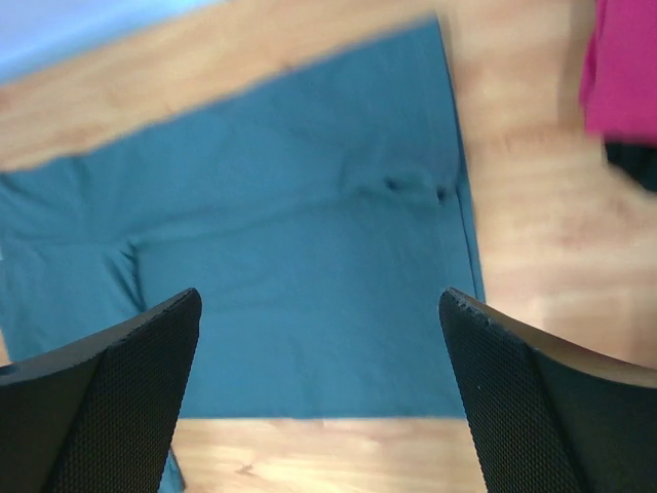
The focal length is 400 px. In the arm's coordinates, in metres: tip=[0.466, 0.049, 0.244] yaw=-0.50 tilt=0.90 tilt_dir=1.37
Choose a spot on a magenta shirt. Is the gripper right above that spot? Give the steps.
Magenta shirt: pixel (621, 62)
Spot straight below the gripper: (411, 264)
Gap right in the picture ≈ 0.136 m
Gap up in the picture ≈ 0.128 m
Picture right, in the arm's axes = (cos(yaw), sin(yaw)) = (cos(-0.50), sin(-0.50)) = (0.878, -0.479)
Picture up, in the arm's axes = (-sin(yaw), cos(yaw)) = (0.479, 0.878)
Move = gap right × picture right + gap up × picture up = 0.136 × (0.878, -0.479) + 0.128 × (0.479, 0.878) = (0.181, 0.047) m
Target = tip + move = (0.466, 0.049) + (0.181, 0.047) = (0.647, 0.096) m
Length of the move = √(0.181² + 0.047²) = 0.187 m
Lined up (within 0.02 m)? 0.187 ≥ 0.02, so no
